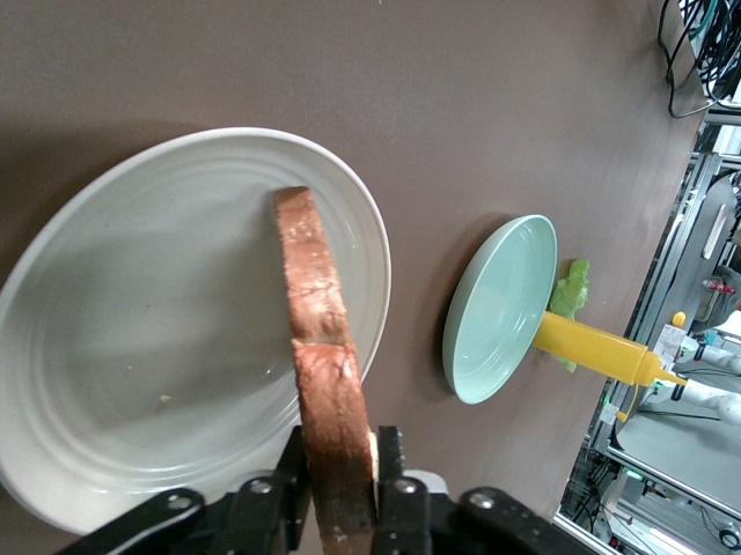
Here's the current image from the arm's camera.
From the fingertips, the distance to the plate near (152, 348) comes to 101 mm.
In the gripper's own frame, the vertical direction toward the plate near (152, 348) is up.
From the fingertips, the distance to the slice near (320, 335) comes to 48 mm.
